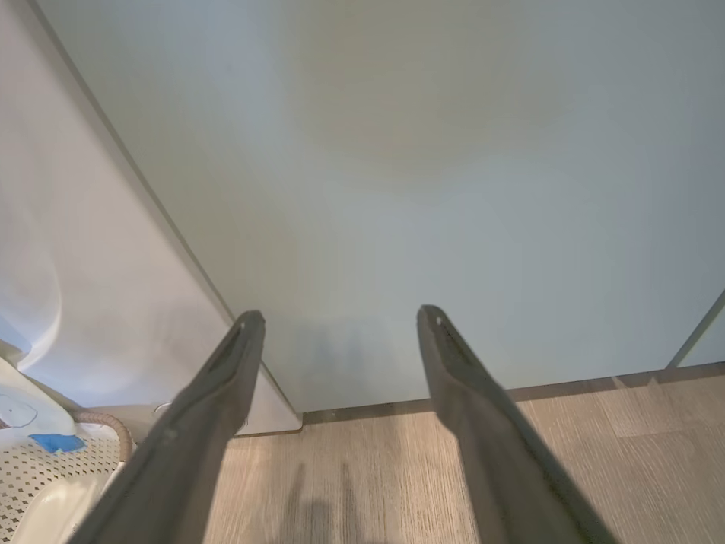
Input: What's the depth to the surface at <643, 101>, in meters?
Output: 0.199 m
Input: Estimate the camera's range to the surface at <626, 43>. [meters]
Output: 0.177 m
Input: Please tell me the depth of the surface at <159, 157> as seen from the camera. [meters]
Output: 0.198 m
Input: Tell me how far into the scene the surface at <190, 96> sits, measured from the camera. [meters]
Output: 0.177 m
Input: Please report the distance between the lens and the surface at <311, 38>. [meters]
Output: 0.164 m
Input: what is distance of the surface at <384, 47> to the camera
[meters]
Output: 0.170 m
